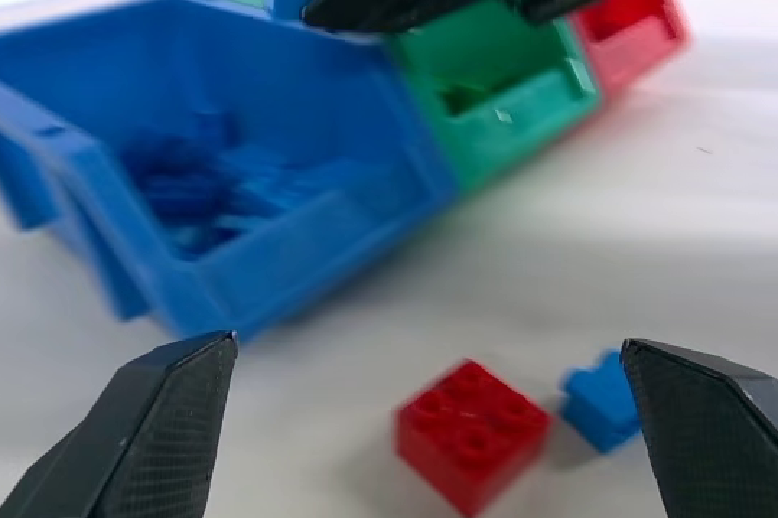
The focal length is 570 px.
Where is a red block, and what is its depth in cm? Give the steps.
Pixel: (469, 433)
Opposite edges: (426, 389), (516, 475)
Size in pixels = sqrt((516 - 426)^2 + (475 - 389)^2) = 124 px
Actual size: about 3.3 cm
Depth = focal length * actual size / size in pixels = 570 * 3.3 / 124 = 15.2 cm
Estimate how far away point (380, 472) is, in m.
0.163
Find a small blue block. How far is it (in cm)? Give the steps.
Pixel: (601, 410)
Opposite edges: (586, 372), (612, 448)
Size in pixels = sqrt((612 - 586)^2 + (448 - 372)^2) = 80 px
Actual size: about 2.4 cm
Depth = focal length * actual size / size in pixels = 570 * 2.4 / 80 = 17.1 cm
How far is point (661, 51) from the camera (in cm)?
34.5
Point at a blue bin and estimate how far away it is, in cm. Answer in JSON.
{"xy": [225, 155], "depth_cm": 28.5}
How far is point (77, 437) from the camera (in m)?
0.065
